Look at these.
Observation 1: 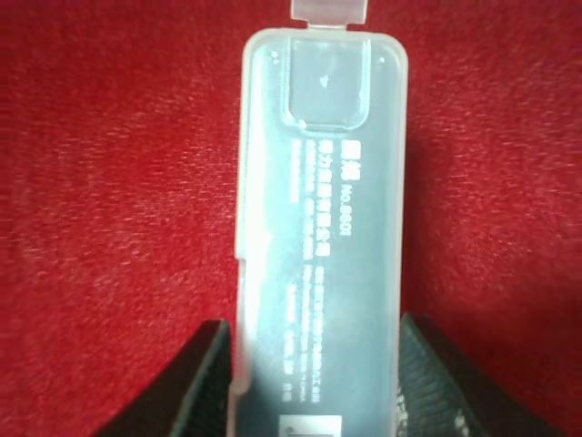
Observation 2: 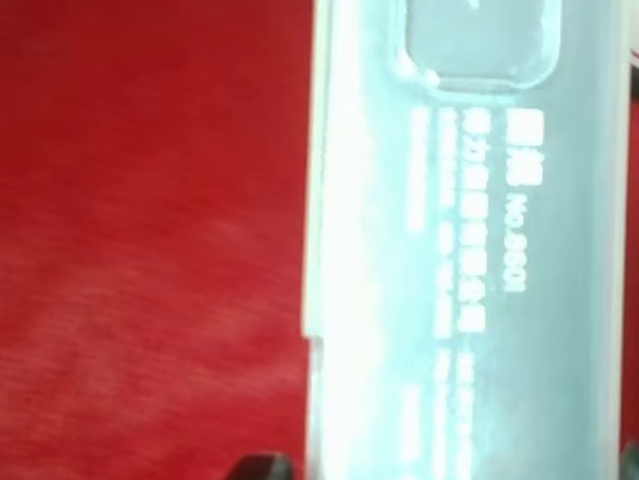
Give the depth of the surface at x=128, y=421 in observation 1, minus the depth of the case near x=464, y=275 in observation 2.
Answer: -0.034 metres
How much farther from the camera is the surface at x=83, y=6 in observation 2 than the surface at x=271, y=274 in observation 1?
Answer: 0.194 metres
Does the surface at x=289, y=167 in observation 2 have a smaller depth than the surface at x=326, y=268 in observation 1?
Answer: no
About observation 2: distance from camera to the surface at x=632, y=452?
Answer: 0.114 metres
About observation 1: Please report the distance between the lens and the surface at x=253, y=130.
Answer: 0.121 metres
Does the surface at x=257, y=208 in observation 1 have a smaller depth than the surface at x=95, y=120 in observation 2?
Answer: yes
